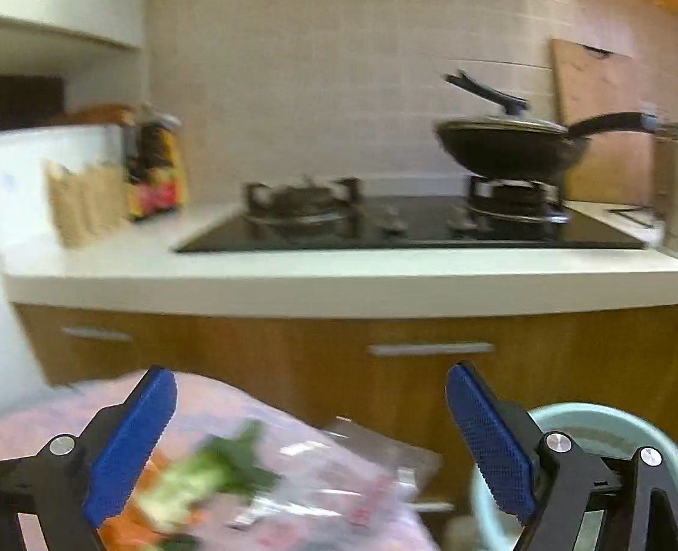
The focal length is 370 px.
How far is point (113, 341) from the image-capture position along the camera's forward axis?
0.474 meters

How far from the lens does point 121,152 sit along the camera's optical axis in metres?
0.731

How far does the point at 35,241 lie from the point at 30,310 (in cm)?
14.5

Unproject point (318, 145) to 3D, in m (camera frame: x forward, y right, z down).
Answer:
(0.907, -0.051, -0.333)

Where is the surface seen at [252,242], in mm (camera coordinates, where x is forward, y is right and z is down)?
(494, -119, -45)

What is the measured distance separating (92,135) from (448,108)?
2.887ft

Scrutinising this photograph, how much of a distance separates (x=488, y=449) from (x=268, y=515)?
0.685ft

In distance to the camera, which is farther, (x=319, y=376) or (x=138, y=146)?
(x=138, y=146)

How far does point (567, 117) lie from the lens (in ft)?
2.515

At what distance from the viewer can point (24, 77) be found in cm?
66.9

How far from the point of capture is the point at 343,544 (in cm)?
20.4

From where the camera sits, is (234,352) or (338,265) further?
(234,352)

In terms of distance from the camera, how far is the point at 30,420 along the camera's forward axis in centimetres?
28.1

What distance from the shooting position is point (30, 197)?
0.512 m

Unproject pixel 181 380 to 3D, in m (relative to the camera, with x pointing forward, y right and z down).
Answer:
(0.386, -0.180, 0.122)

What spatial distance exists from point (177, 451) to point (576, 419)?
0.456 meters

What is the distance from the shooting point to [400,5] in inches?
29.61

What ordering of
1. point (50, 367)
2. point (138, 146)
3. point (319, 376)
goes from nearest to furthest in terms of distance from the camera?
point (319, 376), point (50, 367), point (138, 146)

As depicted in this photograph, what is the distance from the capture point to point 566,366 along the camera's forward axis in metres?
0.418

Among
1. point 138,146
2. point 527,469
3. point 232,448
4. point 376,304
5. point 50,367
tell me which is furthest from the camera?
point 138,146

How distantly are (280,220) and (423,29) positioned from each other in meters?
0.640

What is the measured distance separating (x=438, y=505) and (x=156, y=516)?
50.8 centimetres

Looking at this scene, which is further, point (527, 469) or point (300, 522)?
point (300, 522)
